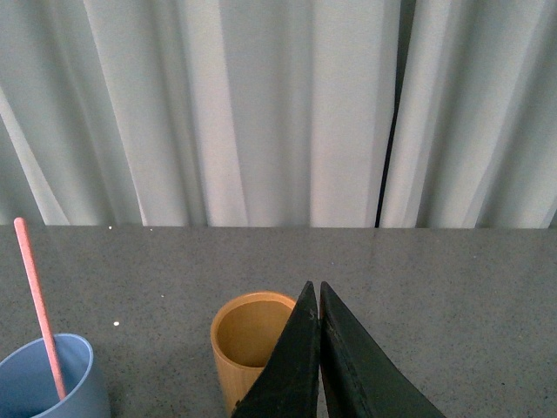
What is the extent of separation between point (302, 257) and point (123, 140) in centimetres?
34.0

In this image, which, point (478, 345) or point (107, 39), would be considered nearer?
point (478, 345)

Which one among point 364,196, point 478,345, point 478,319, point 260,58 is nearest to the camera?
point 478,345

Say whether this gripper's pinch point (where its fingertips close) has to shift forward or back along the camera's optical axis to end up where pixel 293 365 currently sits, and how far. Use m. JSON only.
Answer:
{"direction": "back", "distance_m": 0.033}

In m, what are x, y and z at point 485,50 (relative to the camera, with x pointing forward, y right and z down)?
(0.482, 0.289, -0.229)

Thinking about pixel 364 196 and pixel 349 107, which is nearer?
pixel 349 107

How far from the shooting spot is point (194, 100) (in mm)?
530

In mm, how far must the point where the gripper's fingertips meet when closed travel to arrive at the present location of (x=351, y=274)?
435

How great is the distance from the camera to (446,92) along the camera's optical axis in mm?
524

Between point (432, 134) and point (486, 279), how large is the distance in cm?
23.4

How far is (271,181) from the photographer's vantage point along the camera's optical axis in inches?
23.58

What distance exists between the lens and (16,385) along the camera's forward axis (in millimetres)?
282

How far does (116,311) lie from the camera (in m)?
0.461

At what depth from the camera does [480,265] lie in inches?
21.10

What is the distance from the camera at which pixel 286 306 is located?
29.8 cm

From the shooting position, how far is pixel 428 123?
0.524 metres

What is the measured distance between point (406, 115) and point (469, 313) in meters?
0.295

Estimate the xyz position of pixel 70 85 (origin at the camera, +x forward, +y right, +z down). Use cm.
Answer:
(55.3, -33.7, -20.6)

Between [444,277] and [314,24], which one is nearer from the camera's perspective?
[314,24]

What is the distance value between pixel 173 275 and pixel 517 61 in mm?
571

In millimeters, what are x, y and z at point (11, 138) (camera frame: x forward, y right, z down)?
(557, -434, -123)

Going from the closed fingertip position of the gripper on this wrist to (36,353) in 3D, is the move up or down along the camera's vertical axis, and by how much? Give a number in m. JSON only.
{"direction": "down", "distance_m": 0.097}

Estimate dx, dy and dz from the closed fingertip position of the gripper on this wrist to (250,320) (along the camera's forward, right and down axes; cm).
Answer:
(20.5, -3.3, 7.2)

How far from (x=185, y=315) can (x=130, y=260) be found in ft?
0.541

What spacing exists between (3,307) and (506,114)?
765 mm

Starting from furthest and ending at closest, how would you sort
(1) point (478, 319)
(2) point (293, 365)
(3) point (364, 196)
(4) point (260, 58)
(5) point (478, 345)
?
1. (3) point (364, 196)
2. (4) point (260, 58)
3. (1) point (478, 319)
4. (5) point (478, 345)
5. (2) point (293, 365)

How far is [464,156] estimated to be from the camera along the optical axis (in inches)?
22.03
